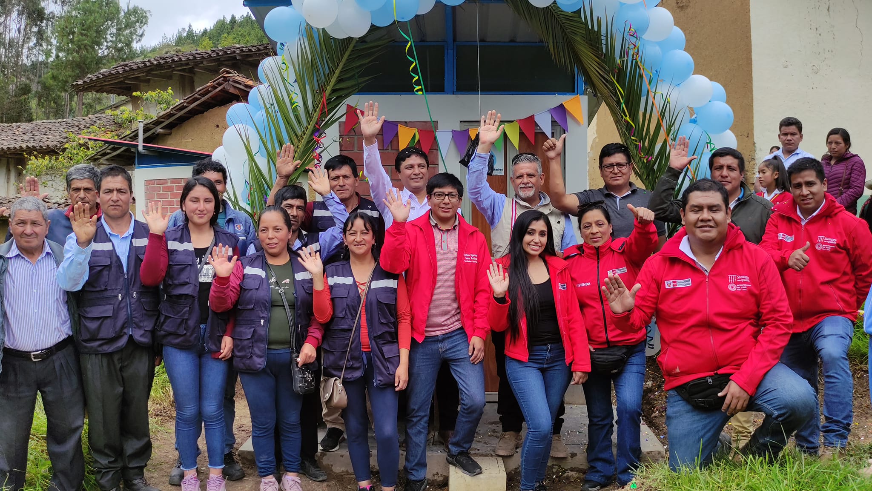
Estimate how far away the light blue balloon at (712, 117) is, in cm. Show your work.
Edges: (696, 117), (733, 117)
Real size ≈ 28.6 cm
Apparent size = 733 - 696 = 37 px
Focal length ≈ 620 px
Depth = focal length * real size / apparent size = 620 * 28.6 / 37 = 479.2 cm
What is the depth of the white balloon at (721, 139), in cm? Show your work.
Edges: (710, 139), (736, 139)
Real size ≈ 20.2 cm
Apparent size = 736 - 710 = 26 px
Depth = focal length * real size / apparent size = 620 * 20.2 / 26 = 481.7 cm
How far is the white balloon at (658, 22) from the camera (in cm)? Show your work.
Edges: (658, 6), (658, 41)
Real size ≈ 25.8 cm
Apparent size = 41 - 6 = 35 px
Depth = focal length * real size / apparent size = 620 * 25.8 / 35 = 457.0 cm
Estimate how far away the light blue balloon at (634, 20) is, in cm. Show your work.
Edges: (613, 19), (649, 20)
Real size ≈ 25.7 cm
Apparent size = sqrt((649 - 613)^2 + (20 - 19)^2) = 36 px
Depth = focal length * real size / apparent size = 620 * 25.7 / 36 = 442.6 cm
